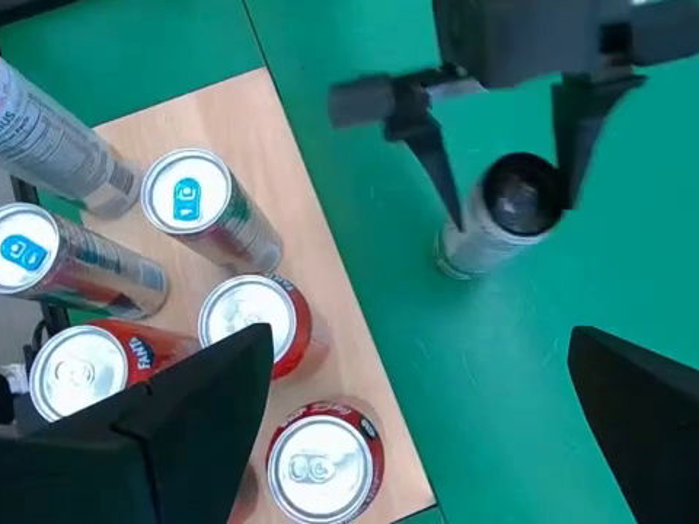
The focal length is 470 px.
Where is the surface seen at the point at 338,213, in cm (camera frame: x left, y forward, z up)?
(1.0, 45.2, 4.6)

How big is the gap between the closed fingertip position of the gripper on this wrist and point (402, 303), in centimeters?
31.9

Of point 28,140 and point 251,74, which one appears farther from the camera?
point 251,74

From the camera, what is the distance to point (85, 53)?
1.726ft

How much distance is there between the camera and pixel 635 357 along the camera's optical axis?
8.3 centimetres

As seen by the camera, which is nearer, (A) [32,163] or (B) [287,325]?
(B) [287,325]

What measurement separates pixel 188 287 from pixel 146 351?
0.13 meters

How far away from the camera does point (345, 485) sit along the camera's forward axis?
0.774 ft

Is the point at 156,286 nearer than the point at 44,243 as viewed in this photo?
No

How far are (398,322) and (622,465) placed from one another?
337 millimetres

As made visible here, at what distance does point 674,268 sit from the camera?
40.9cm

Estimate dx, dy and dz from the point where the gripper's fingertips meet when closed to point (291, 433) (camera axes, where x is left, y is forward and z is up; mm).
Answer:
(47, 140, -70)

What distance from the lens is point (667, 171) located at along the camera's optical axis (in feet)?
1.42

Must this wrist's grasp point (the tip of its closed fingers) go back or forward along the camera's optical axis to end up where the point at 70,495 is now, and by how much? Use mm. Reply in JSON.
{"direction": "back", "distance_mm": 60}

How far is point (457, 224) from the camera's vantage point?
0.966 feet

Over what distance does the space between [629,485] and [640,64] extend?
21.1 centimetres

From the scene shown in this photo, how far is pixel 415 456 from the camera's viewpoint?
0.35 meters

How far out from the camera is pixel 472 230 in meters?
0.31

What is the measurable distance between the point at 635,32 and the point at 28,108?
13.21 inches

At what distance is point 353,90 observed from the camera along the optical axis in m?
0.23

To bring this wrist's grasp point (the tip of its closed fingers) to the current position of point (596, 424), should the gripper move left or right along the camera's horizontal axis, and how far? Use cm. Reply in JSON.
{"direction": "right", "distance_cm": 3.3}

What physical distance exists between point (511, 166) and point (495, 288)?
16.4cm

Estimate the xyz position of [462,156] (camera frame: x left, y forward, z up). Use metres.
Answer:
(-0.111, 0.456, 0.103)

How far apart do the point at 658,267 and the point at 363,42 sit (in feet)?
1.20

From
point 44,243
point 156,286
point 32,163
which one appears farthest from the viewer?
point 156,286

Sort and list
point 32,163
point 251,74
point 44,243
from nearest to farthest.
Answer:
point 44,243, point 32,163, point 251,74

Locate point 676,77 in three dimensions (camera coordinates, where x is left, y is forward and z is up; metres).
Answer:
(-0.332, 0.457, 0.187)
